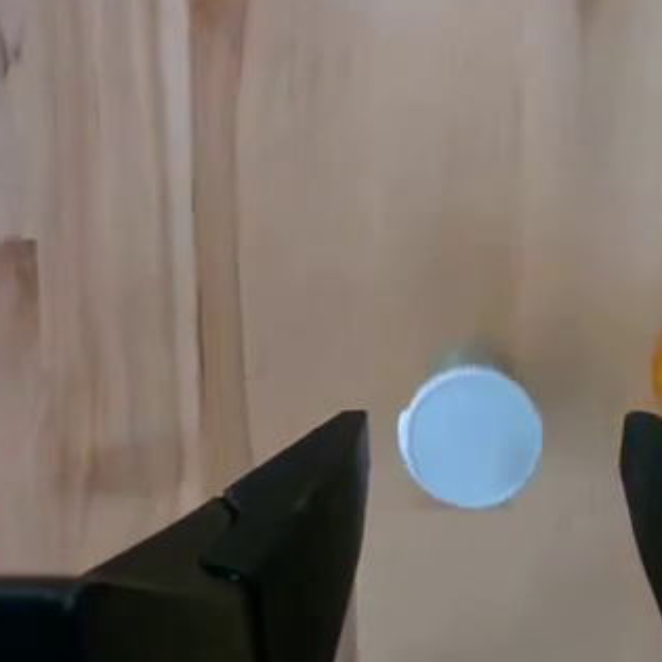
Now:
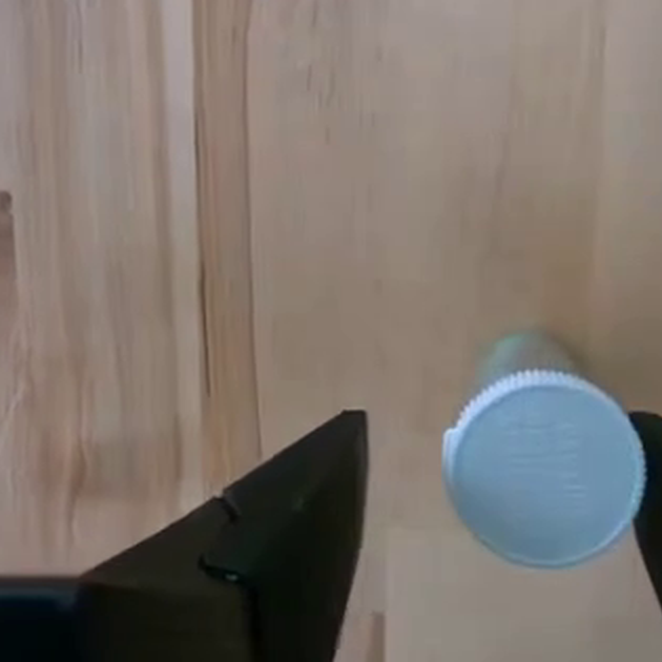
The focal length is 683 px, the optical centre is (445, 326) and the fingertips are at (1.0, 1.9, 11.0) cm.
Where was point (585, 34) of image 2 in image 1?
[507, 104]
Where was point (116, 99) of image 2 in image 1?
[127, 160]
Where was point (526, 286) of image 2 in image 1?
[465, 303]
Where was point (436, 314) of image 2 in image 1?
[393, 328]
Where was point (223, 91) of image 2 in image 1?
[216, 152]
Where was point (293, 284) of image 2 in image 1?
[275, 307]
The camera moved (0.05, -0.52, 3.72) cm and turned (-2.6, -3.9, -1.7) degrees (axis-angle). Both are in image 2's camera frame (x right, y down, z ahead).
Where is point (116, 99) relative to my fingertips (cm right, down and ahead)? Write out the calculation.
Match in image 1: (127, 160)
Lens distortion: small
With the camera's turn undone = (127, 160) rotated by (2.6, 3.9, 1.7) degrees = (184, 123)
Disparity in x = 184 - 116 = 68 px
Pixels from centre = 184 - 445 = -261 px
Depth = (focal length * move right - pixels from centre * move ahead) / disparity = (683 * 0.05 - (-261) * 3.72) / 68 = (34.15 - (-970.92)) / 68 = 1005.07 / 68 = 14.8 cm
Right of the camera = (x - centre x) * depth / focal length = (116 - 445) * 14.8 / 683 = -7.1 cm
Down from the camera = (y - centre y) * depth / focal length = (99 - 326) * 14.8 / 683 = -4.9 cm
Offset = (right, down, depth) - fingertips = (-7.1, -4.9, 14.8) - (1.0, 1.9, 11.0) = (-8.1, -6.8, 3.8) cm
Between the fingers? no
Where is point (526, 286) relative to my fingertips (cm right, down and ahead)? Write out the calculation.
Match in image 1: (465, 303)
Lens distortion: small, but the shift is too small to rely on once the turn is undone
Depth ≈ 15.1 cm
Right of the camera = (x - centre x) * depth / focal length = (526 - 445) * 15.1 / 683 = 1.8 cm
Down from the camera = (y - centre y) * depth / focal length = (286 - 326) * 15.1 / 683 = -0.9 cm
Offset = (right, down, depth) - fingertips = (1.8, -0.9, 15.1) - (1.0, 1.9, 11.0) = (0.8, -2.8, 4.1) cm
Between the fingers? no
